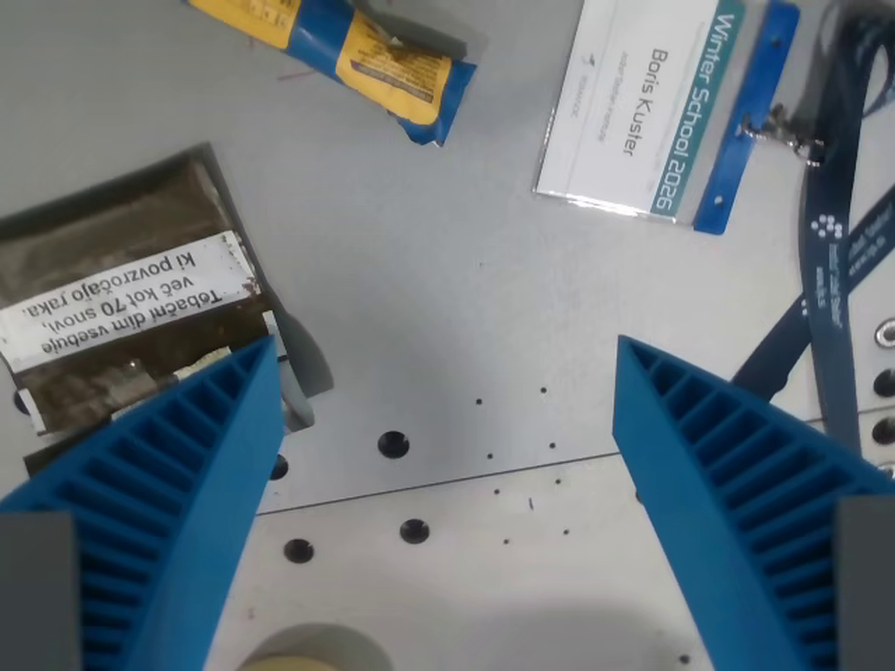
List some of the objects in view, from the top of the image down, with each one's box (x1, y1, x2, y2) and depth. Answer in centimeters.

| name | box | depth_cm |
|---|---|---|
| blue yellow snack wrapper | [186, 0, 475, 145] | 37.0 |
| name badge with lanyard | [733, 14, 895, 453] | 42.6 |
| brown tobacco pouch | [0, 147, 270, 433] | 43.2 |

